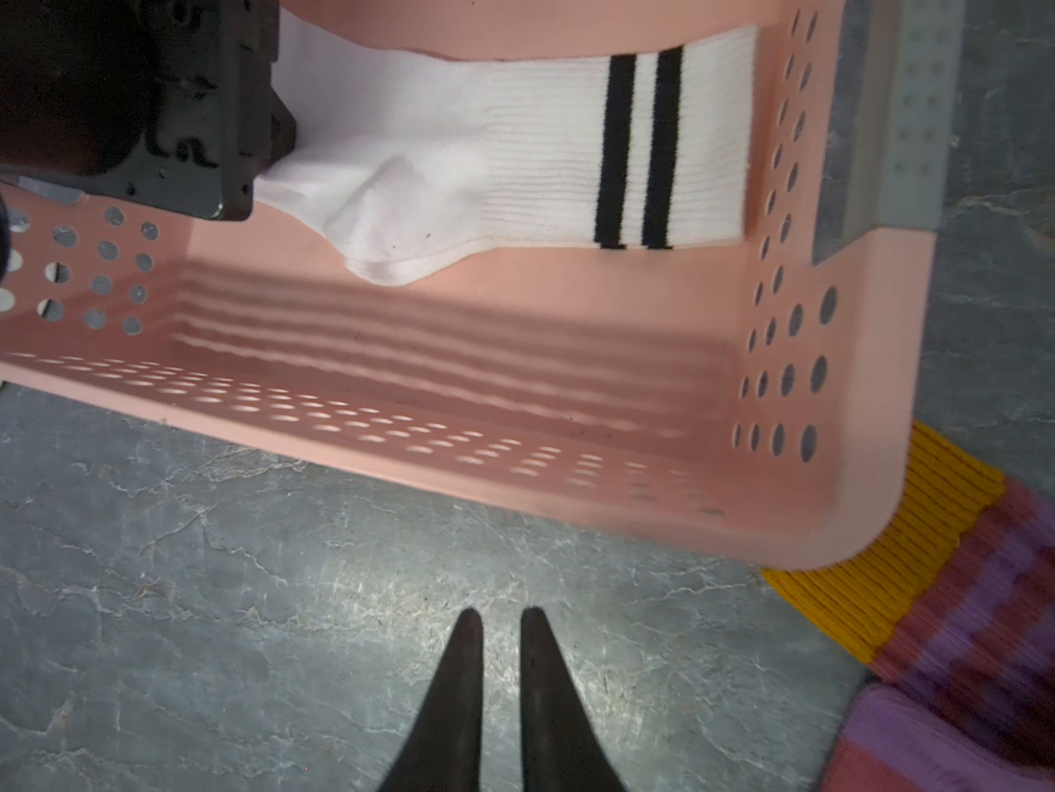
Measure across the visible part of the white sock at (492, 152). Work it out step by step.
True span ≈ 19.9 cm
Edge pixels: (297, 146), (747, 162)
Span in pixels = √((747 − 297)² + (162 − 146)²) = 450 px
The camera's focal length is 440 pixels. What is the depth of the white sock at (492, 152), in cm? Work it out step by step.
Depth = focal length × true span / span in pixels = 440 × 19.9 / 450 = 19.5 cm
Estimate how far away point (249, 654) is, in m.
0.212
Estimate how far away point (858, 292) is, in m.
0.089
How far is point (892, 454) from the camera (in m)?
0.085
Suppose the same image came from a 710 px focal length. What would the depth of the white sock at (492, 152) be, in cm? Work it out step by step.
Depth = focal length × true span / span in pixels = 710 × 19.9 / 450 = 31.4 cm
